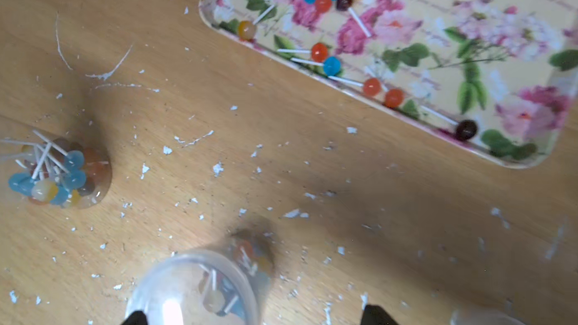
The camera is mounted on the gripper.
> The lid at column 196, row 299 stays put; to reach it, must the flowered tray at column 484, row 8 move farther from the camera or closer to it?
Closer
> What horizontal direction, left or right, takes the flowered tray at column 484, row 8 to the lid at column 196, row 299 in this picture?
Left
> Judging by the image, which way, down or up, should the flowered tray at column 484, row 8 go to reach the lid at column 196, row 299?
Down
